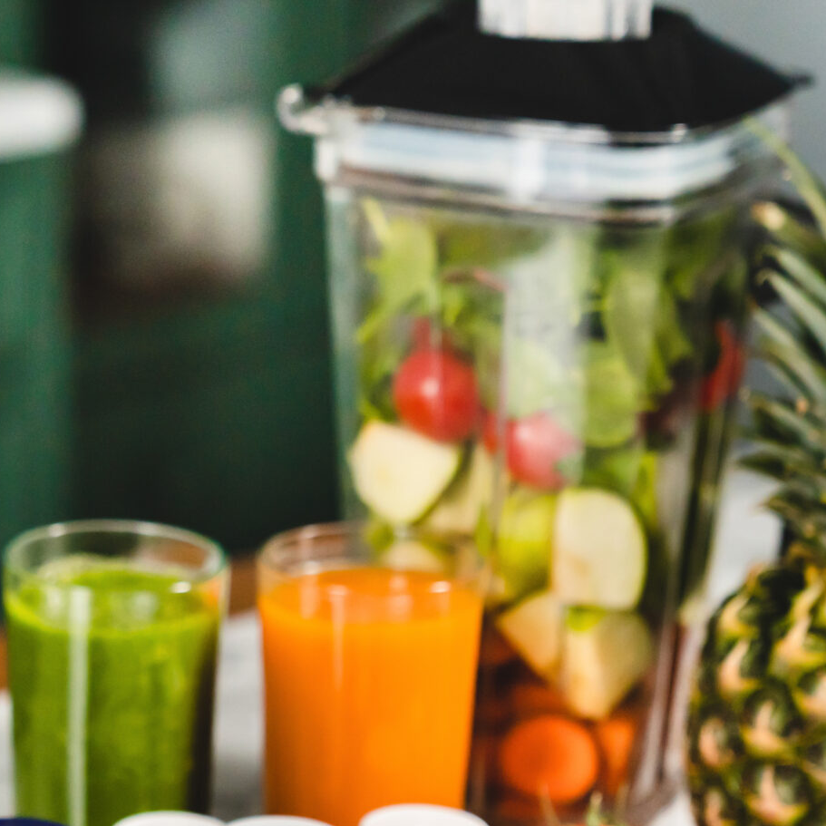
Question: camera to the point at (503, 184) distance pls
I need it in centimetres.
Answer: around 101.9 cm

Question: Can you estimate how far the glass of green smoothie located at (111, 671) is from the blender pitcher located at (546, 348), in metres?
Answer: around 0.185 m

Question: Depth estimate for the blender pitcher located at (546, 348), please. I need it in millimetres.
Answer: around 1028 mm

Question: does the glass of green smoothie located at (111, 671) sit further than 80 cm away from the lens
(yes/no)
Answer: yes

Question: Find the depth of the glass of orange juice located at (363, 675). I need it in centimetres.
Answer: around 99.5 cm

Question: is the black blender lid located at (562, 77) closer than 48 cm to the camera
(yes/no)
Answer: no

